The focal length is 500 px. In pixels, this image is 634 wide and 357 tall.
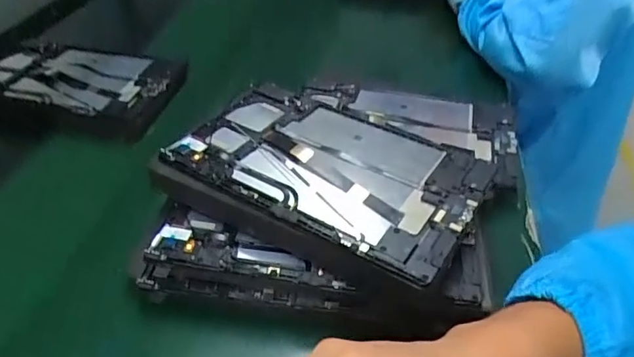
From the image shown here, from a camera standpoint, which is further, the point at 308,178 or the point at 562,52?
the point at 562,52

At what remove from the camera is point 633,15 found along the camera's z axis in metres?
0.601

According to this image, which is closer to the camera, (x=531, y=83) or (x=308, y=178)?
(x=308, y=178)

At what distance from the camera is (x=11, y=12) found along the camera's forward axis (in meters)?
1.087

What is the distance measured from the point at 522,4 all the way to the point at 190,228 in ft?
1.590

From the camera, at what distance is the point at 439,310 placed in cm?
34.7

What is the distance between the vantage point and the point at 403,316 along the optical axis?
35.7 cm

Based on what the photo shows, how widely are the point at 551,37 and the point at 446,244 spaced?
1.196 ft

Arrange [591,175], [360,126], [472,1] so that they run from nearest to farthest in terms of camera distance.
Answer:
[360,126], [472,1], [591,175]

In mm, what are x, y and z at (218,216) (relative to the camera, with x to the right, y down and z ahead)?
(-77, 30, 390)

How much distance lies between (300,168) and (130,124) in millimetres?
268

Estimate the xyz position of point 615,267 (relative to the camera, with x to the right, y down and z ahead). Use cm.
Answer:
(19.8, 5.9, 33.2)

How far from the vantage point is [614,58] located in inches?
26.73

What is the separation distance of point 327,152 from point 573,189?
71.0cm

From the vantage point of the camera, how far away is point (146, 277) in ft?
1.204

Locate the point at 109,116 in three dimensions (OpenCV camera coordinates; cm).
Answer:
(-23.4, -7.0, 56.3)

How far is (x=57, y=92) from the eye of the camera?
1.923ft

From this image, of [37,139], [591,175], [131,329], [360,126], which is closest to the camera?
[131,329]

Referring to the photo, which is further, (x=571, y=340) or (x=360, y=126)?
(x=360, y=126)

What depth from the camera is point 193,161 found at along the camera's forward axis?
409 millimetres

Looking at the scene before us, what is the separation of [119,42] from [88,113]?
3.992ft

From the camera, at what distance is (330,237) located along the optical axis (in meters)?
0.350

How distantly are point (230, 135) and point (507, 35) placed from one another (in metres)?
0.388
